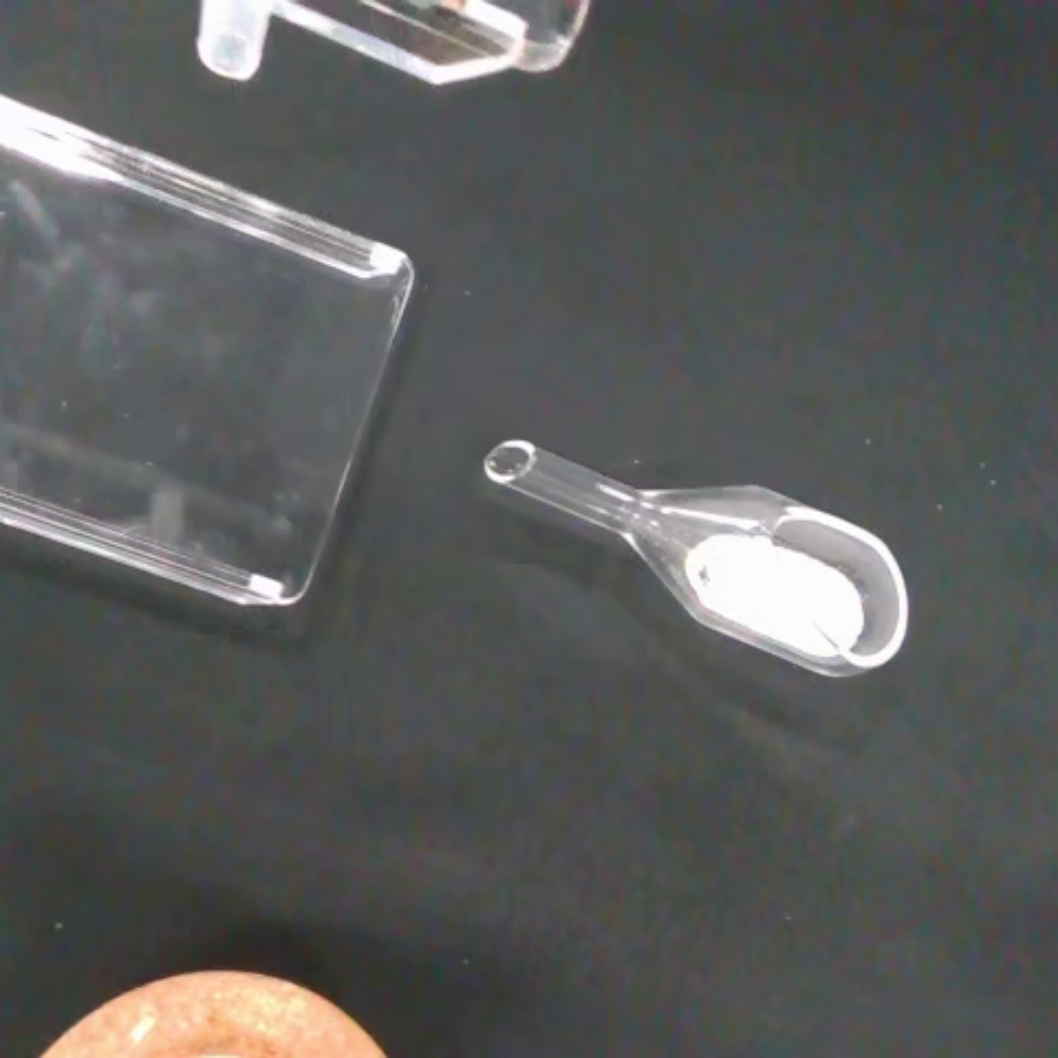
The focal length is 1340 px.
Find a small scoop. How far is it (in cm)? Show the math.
Pixel: (772, 571)
Endpoints: (492, 452), (905, 629)
Span in pixels = √((905 − 492)² + (629 − 452)²) = 449 px
Real span ≈ 10.6 cm
Depth = focal length × real span ÷ span in pixels = 1340 × 10.6 ÷ 449 = 31.6 cm
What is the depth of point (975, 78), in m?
0.403
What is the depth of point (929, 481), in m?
0.352
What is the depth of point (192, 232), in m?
0.321
